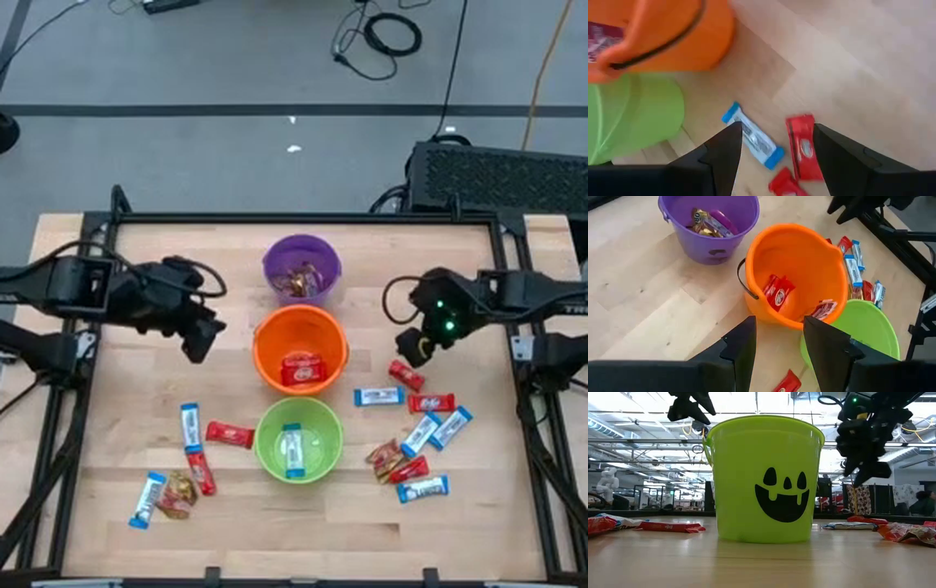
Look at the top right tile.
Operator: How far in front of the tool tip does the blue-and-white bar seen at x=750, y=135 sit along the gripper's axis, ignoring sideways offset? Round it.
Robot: 0.10m
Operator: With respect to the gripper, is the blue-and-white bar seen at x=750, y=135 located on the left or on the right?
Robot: left
